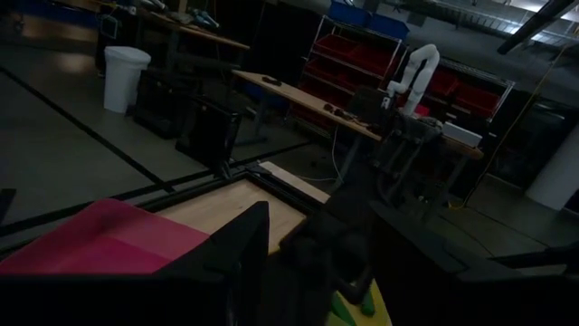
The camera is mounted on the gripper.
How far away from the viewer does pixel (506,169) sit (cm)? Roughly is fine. About 451 cm from the camera.
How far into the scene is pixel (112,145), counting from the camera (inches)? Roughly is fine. Depth: 96 in.
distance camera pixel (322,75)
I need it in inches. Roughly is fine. 158 in from the camera.
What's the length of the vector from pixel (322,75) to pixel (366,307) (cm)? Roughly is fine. Looks like 382 cm.
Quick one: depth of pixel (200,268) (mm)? It's about 60 mm away.
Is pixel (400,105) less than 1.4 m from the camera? No.
